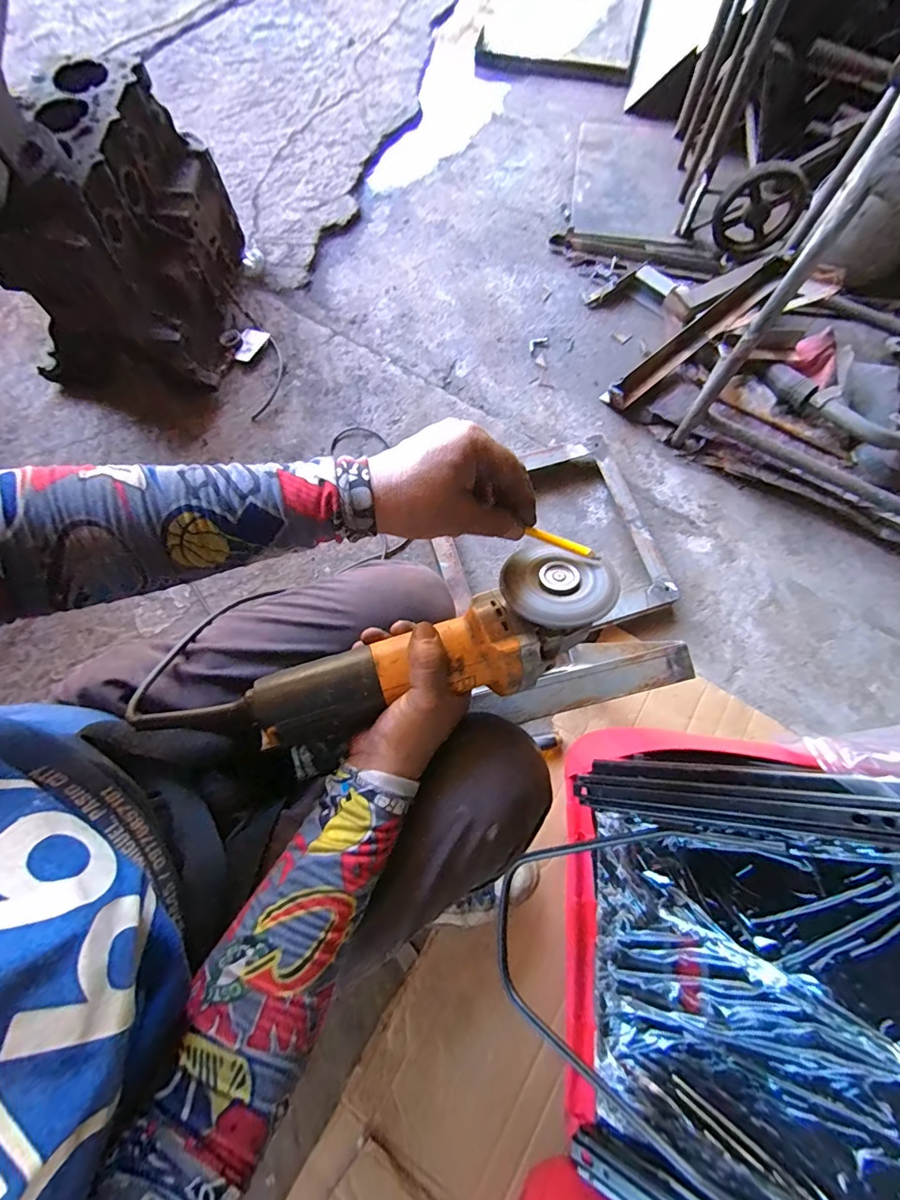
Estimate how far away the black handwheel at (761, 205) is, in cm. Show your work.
Edges: (714, 244), (804, 173)
True size ≈ 26.4 cm
Apparent size = √((804 − 714)² + (244 − 173)²) = 115 px
Focal length ≈ 480 px
Distance = focal length × true size ÷ apparent size = 480 × 26.4 ÷ 115 = 110.2 cm
